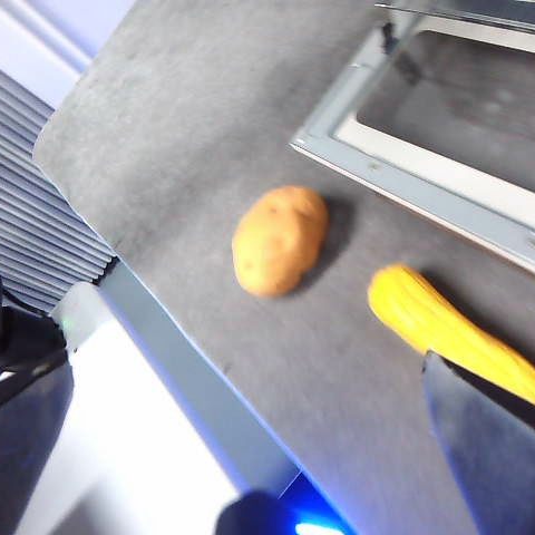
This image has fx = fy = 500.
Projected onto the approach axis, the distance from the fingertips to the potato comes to 0.236 m.
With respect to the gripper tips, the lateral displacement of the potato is 0.023 m to the right.
